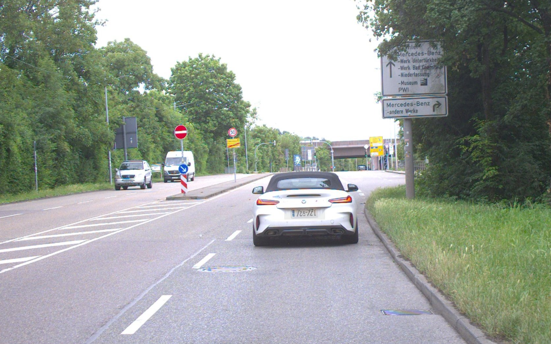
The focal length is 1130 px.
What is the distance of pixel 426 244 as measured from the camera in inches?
620

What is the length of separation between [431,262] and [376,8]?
23.7 m

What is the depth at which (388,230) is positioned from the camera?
22.0 m

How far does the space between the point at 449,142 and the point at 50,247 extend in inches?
718

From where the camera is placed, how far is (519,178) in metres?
32.6

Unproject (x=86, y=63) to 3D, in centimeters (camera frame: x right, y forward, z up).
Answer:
(-1153, 6889, 656)

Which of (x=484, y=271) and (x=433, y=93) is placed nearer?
(x=484, y=271)

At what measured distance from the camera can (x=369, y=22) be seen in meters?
36.9

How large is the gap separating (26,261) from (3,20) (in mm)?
39196

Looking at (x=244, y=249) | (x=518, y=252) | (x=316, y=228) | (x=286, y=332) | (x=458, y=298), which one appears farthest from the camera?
(x=244, y=249)

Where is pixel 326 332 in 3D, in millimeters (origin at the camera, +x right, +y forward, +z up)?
(450, 9977, -1412)

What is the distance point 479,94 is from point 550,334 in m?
28.6

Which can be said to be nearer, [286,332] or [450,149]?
[286,332]

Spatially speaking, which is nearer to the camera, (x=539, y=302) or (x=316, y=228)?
(x=539, y=302)

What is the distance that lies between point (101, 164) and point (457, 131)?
40010 millimetres

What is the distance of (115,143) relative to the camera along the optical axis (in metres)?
72.4

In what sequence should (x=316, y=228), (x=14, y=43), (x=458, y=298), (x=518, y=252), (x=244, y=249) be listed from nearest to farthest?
(x=458, y=298), (x=518, y=252), (x=316, y=228), (x=244, y=249), (x=14, y=43)

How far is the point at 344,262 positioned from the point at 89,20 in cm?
5247

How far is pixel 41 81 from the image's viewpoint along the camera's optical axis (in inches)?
2674

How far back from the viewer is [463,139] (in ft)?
116

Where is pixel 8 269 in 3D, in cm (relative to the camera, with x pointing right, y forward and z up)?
(-402, 1701, -145)

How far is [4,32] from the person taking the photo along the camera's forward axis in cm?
6562

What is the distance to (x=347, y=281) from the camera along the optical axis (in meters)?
14.5
